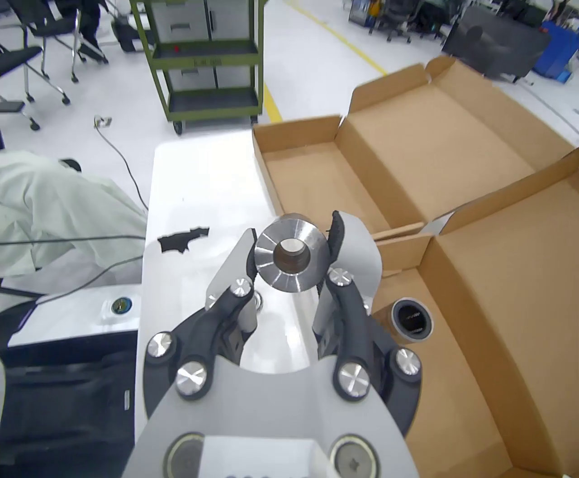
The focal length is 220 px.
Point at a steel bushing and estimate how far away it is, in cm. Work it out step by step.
Pixel: (289, 257)
Edges: (265, 281), (318, 229)
Apparent size = √((318 - 265)² + (281 - 229)²) = 74 px
Actual size ≈ 3.7 cm
Distance = focal length × actual size / apparent size = 220 × 3.7 / 74 = 11.0 cm
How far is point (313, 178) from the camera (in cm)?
46.4
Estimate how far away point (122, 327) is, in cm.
51.1
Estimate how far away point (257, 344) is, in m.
0.298
